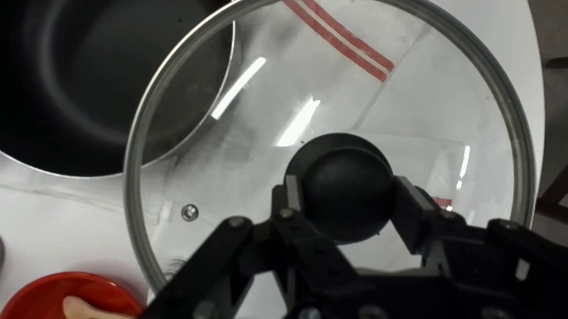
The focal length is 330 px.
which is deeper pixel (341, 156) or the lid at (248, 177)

lid at (248, 177)

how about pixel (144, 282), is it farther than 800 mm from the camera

no

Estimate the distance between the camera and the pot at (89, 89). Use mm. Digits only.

357

